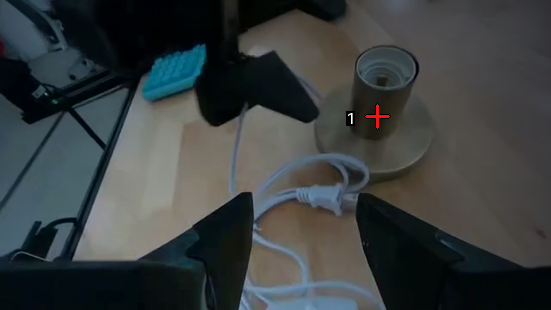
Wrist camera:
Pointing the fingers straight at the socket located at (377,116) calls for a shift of 64 mm right and 9 mm up.
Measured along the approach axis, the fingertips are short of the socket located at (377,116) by 117 mm.
